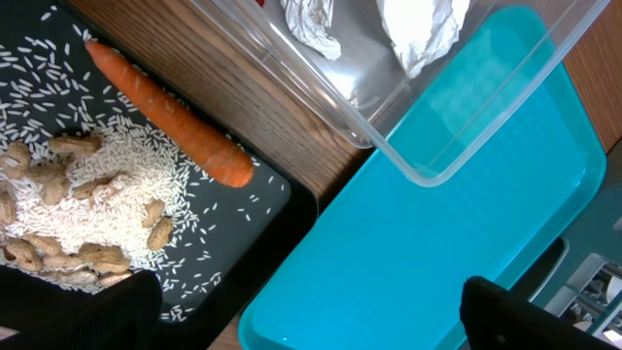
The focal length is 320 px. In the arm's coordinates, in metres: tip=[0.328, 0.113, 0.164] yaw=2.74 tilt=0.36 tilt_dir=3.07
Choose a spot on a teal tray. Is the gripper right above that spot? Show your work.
Teal tray: pixel (362, 292)
Going straight down, the gripper lands at: (242, 158)
Gap right in the image ≈ 0.121 m
Gap up in the image ≈ -0.169 m
Image right, in the arm's axes = (cos(yaw), sin(yaw)) = (cos(2.74), sin(2.74)) = (-0.920, 0.391)
Image up, in the arm's axes = (-sin(yaw), cos(yaw)) = (-0.391, -0.920)
Move = gap right × image right + gap up × image up = 0.121 × (-0.920, 0.391) + (-0.169) × (-0.391, -0.920) = (-0.045, 0.203) m
New position = tip + move = (0.328, 0.113) + (-0.045, 0.203) = (0.283, 0.316) m
Length of the move = √((-0.045)² + 0.203²) = 0.208 m
Lined up (within 0.02 m)? 0.208 ≥ 0.02, so no
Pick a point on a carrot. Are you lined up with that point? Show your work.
Carrot: pixel (208, 147)
Going straight down, the gripper lands at: (242, 158)
Gap right in the image ≈ -0.022 m
Gap up in the image ≈ 0.009 m
Image right, in the arm's axes = (cos(yaw), sin(yaw)) = (cos(2.74), sin(2.74)) = (-0.920, 0.391)
Image up, in the arm's axes = (-sin(yaw), cos(yaw)) = (-0.391, -0.920)
Move = gap right × image right + gap up × image up = -0.022 × (-0.920, 0.391) + 0.009 × (-0.391, -0.920) = (0.017, -0.017) m
New position = tip + move = (0.328, 0.113) + (0.017, -0.017) = (0.345, 0.096) m
Length of the move = √(0.017² + (-0.017)²) = 0.024 m
Lined up (within 0.02 m)? 0.024 ≥ 0.02, so no
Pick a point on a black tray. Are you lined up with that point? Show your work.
Black tray: pixel (249, 263)
Going straight down, the gripper lands at: (242, 158)
Gap right in the image ≈ 0.003 m
Gap up in the image ≈ -0.103 m
Image right, in the arm's axes = (cos(yaw), sin(yaw)) = (cos(2.74), sin(2.74)) = (-0.920, 0.391)
Image up, in the arm's axes = (-sin(yaw), cos(yaw)) = (-0.391, -0.920)
Move = gap right × image right + gap up × image up = 0.003 × (-0.920, 0.391) + (-0.103) × (-0.391, -0.920) = (0.038, 0.096) m
New position = tip + move = (0.328, 0.113) + (0.038, 0.096) = (0.366, 0.209) m
Length of the move = √(0.038² + 0.096²) = 0.103 m
Lined up (within 0.02 m)? 0.103 ≥ 0.02, so no
